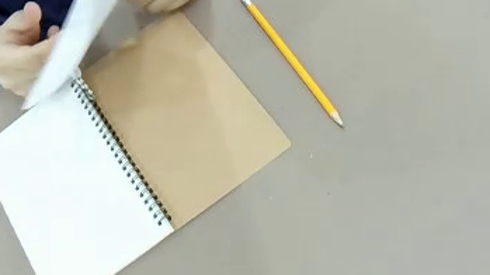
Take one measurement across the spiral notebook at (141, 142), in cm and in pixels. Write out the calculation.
Real size ≈ 28.2 cm
Opposite edges: (15, 233), (235, 75)
Size in the image = √((235 - 15)² + (233 - 75)²) = 271 px
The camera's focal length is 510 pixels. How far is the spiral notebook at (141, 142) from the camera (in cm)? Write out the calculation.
Distance from the camera = focal length × real size / size in the image = 510 × 28.2 / 271 = 53.1 cm
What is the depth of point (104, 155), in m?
0.507
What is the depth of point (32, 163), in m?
0.525
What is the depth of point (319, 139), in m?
0.466
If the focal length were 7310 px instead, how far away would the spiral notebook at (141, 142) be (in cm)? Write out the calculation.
Distance from the camera = focal length × real size / size in the image = 7310 × 28.2 / 271 = 760.7 cm
